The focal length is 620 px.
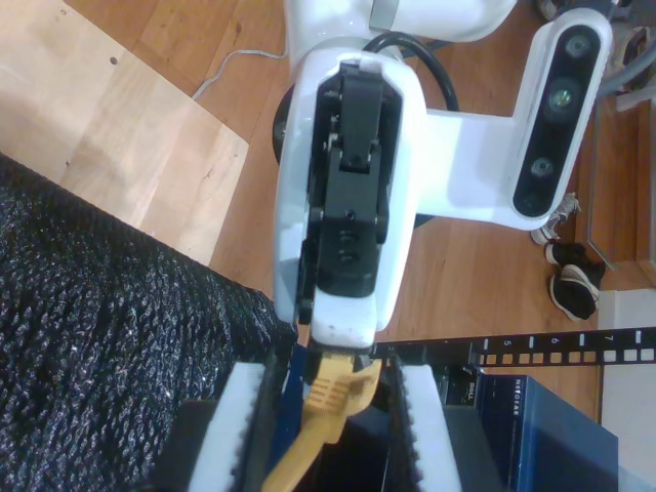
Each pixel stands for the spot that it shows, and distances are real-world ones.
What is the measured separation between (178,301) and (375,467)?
0.246m

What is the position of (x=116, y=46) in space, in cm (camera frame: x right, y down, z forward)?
(-21.7, -19.5, 62.3)

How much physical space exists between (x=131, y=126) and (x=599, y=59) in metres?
0.481

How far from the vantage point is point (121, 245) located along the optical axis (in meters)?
0.533

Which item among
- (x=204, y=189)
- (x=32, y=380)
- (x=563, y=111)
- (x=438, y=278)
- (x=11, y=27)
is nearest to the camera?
(x=563, y=111)

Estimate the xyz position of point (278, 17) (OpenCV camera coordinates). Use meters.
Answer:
(-0.174, -0.686, 1.910)

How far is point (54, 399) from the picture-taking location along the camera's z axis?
481 mm

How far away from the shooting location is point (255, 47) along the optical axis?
182.6 centimetres

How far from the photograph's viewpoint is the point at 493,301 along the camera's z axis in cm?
262.0

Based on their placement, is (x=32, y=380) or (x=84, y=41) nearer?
(x=32, y=380)

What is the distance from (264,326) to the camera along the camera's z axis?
63.0 centimetres

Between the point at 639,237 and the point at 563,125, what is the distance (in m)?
3.206

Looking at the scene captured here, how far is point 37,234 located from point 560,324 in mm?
2938

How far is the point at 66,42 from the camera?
0.585 metres

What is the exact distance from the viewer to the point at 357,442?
0.630 metres

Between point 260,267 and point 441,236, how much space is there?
906 millimetres

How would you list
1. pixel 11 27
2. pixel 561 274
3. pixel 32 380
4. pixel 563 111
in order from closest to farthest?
pixel 563 111
pixel 32 380
pixel 11 27
pixel 561 274

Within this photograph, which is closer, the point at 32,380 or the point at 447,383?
the point at 32,380

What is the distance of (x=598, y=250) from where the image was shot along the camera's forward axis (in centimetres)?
304.0

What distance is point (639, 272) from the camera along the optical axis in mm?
3079

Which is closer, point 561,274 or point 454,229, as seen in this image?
point 454,229

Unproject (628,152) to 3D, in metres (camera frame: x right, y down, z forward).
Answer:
(1.586, -0.492, 3.402)

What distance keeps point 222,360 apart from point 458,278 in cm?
194.9
